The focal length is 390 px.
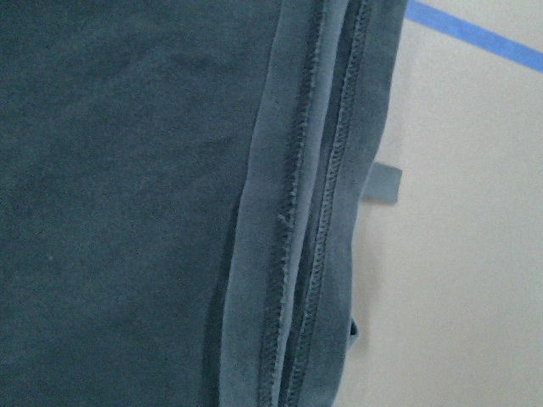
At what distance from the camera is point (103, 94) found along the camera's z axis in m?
0.149

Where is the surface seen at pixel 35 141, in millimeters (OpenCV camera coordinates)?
(-87, -22, 144)

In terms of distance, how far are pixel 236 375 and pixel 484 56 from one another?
0.186 metres

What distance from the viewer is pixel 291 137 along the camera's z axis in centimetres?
16.1

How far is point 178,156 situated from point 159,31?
49 millimetres

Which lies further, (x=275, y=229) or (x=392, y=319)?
(x=392, y=319)

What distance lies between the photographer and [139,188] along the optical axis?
0.151m

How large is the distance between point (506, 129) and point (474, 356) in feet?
0.369

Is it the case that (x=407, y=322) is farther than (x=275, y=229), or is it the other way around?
(x=407, y=322)

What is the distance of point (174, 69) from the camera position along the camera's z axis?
6.05 inches

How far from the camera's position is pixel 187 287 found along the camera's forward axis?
0.154m

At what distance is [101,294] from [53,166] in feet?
0.167

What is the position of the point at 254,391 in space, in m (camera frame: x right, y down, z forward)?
(-0.007, 0.075, 0.156)

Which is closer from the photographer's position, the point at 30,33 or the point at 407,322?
the point at 30,33

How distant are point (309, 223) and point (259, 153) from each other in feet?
0.116

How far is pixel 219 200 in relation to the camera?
15.7 centimetres

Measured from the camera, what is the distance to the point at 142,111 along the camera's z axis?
0.151m

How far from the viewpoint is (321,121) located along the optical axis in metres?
0.163

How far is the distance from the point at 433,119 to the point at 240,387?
0.479ft

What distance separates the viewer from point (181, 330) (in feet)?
0.505

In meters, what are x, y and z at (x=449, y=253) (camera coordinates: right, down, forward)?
(0.084, 0.024, 0.187)
